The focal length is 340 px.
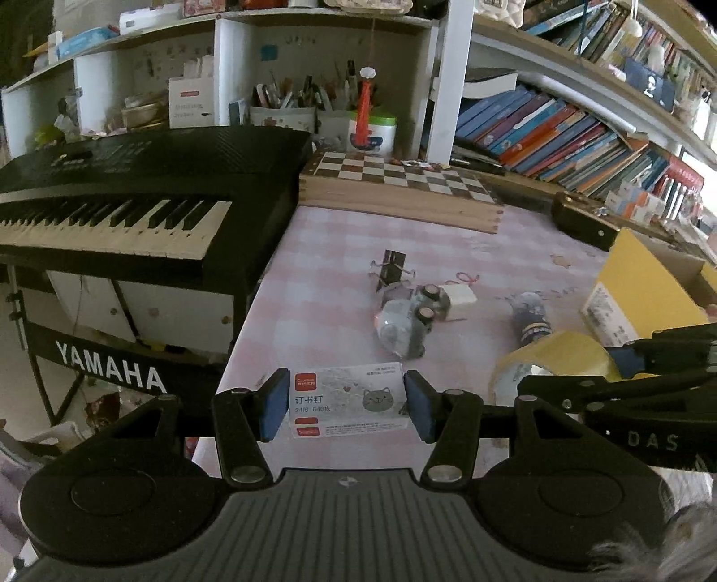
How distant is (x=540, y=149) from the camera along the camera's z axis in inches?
21.91

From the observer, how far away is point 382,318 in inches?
9.92

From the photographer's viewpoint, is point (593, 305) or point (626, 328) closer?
point (626, 328)

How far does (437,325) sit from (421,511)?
0.25 metres

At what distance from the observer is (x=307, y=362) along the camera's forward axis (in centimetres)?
24.7

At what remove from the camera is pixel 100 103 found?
1.871ft

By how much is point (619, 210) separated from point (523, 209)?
0.978 ft

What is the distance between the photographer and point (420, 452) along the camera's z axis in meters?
0.20

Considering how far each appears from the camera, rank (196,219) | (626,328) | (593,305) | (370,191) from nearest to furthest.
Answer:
1. (626,328)
2. (593,305)
3. (196,219)
4. (370,191)

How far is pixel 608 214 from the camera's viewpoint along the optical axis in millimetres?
481

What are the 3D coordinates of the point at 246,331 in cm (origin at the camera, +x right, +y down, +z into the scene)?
(-8.2, 2.7, 26.5)

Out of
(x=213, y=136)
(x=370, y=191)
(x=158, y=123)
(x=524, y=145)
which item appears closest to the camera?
(x=370, y=191)

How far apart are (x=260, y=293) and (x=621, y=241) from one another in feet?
1.23

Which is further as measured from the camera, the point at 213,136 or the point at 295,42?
the point at 295,42

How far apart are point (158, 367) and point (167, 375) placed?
28mm

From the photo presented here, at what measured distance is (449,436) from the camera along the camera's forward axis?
0.245 ft

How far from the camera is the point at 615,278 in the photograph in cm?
26.8

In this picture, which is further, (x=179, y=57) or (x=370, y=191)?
(x=179, y=57)

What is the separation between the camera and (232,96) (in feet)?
1.92

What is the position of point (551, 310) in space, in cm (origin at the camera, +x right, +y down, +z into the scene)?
(23.0, 1.4, 32.5)

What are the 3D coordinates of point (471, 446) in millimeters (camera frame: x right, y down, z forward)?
(29, 35, 69)

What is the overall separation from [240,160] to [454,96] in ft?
1.16

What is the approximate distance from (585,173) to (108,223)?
2.953 ft
